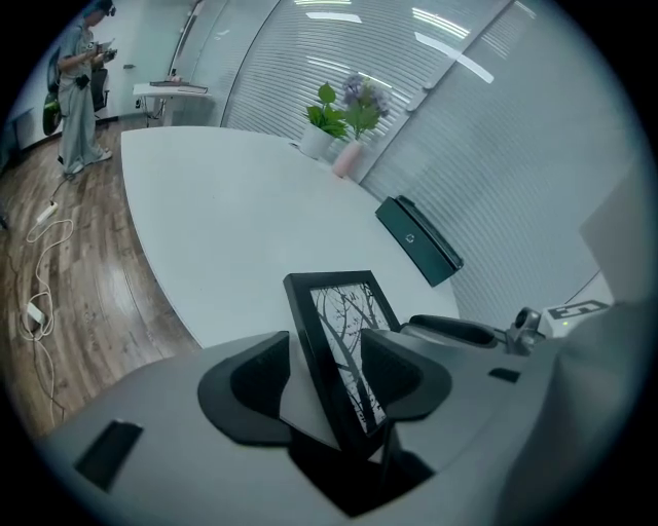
The spot at x=429, y=317 is at a depth of 5.2 inches.
The spot at x=339, y=392 is at a depth of 3.5 inches.
The spot at x=465, y=207 is at a depth of 16.3 inches.
